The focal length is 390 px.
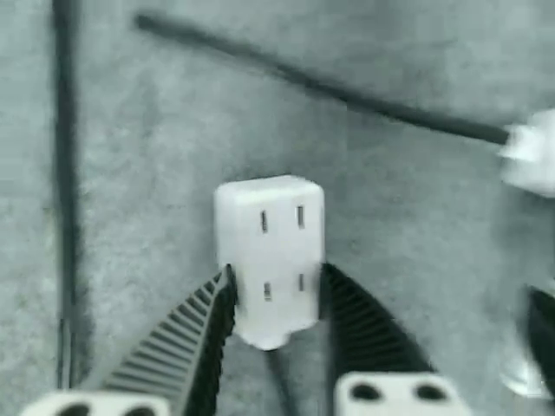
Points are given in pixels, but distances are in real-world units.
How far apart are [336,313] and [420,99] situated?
8.7 centimetres

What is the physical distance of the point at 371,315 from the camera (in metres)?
0.090

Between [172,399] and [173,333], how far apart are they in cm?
1.9

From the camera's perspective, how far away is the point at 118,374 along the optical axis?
0.080 metres

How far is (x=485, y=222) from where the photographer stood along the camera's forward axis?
15.2cm

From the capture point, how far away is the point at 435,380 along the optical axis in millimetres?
68

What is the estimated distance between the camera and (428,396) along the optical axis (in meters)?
0.068

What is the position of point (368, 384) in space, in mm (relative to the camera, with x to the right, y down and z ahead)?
(17, 30, 67)

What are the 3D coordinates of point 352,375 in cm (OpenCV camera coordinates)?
(1.5, 3.1, 7.1)

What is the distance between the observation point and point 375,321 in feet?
0.286

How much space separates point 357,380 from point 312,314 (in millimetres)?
66

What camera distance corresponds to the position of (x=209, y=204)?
138mm

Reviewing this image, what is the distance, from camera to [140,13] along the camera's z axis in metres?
0.120

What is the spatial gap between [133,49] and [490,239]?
0.145 m

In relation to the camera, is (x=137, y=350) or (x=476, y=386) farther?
(x=476, y=386)

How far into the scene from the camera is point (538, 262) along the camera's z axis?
6.29 inches

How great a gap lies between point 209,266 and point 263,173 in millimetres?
40

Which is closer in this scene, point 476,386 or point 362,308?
point 362,308

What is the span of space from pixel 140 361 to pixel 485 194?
13.3 centimetres

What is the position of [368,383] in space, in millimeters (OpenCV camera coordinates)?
(17, 30, 67)
